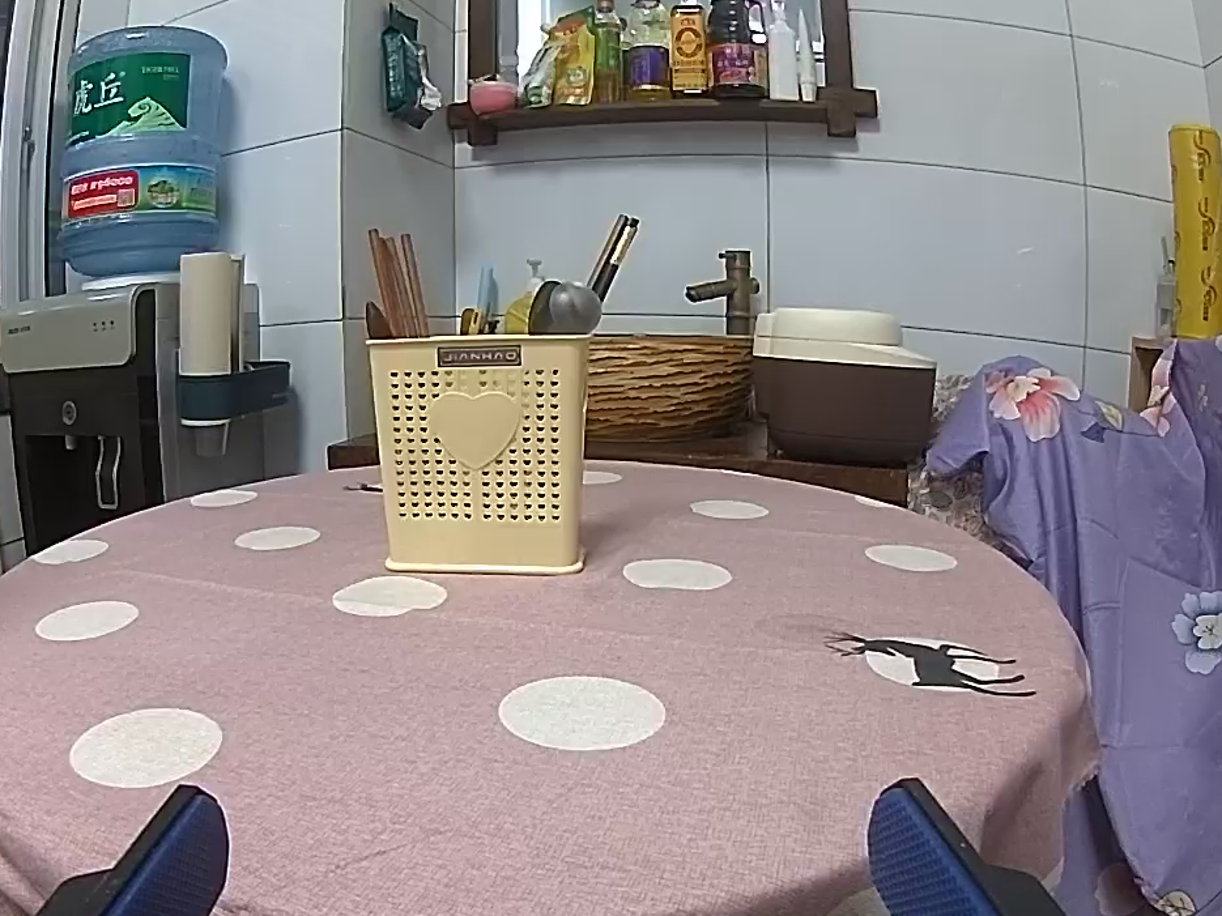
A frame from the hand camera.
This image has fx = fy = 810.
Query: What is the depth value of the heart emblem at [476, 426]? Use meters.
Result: around 0.51 meters
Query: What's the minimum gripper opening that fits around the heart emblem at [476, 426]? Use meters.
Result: around 0.05 meters
